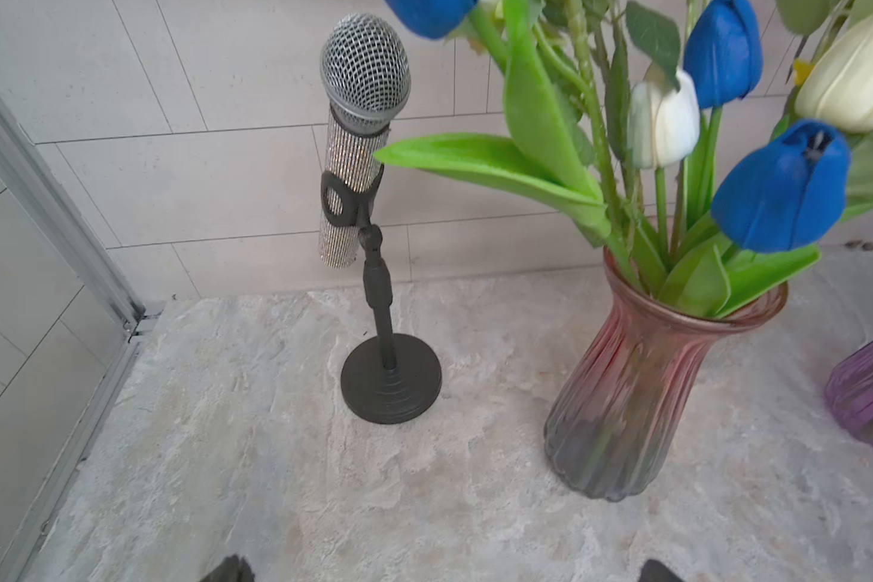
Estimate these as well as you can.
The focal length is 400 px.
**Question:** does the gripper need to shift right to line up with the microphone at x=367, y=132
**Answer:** no

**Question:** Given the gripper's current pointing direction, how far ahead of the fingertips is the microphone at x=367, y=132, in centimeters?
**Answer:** 21.1

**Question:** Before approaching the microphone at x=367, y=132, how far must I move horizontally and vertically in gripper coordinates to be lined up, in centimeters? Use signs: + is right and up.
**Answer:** (-4.7, 8.4)

